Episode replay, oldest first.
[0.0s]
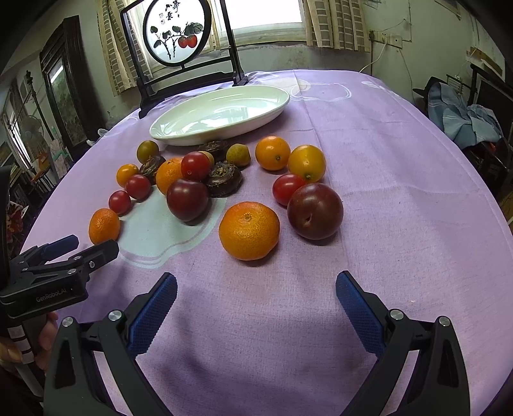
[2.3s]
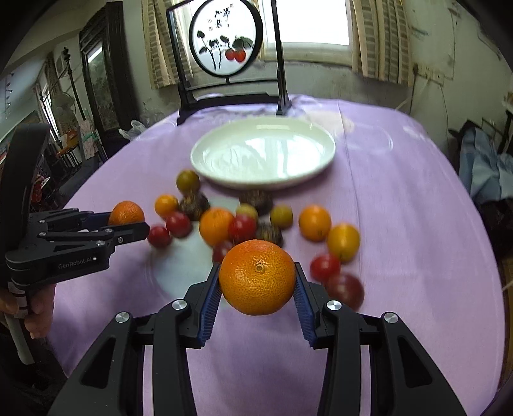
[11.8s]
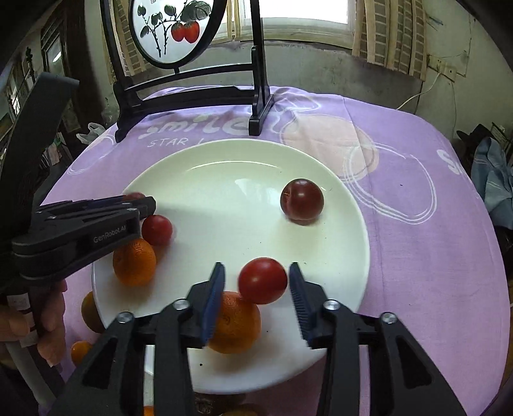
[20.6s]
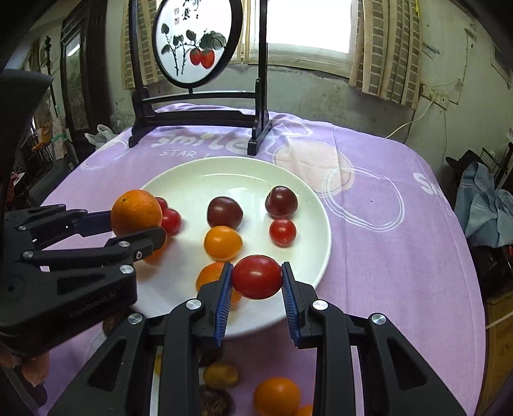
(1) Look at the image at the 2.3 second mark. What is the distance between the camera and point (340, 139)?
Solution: 372 millimetres.
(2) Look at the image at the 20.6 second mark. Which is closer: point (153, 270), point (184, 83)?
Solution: Should be point (153, 270).
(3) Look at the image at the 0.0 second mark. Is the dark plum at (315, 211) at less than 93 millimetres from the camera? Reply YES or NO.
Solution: NO
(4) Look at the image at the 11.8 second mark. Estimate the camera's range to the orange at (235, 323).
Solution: It's roughly 105 millimetres from the lens.
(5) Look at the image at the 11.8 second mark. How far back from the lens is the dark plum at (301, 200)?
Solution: It's about 167 millimetres away.
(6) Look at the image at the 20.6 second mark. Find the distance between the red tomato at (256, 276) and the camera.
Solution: Maybe 105 millimetres.
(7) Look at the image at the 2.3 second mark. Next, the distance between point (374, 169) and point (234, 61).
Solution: 477 millimetres
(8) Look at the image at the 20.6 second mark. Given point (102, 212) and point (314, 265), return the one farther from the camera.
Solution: The farther one is point (314, 265).
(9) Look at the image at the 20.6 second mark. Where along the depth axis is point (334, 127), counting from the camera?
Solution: The depth is 442 millimetres.
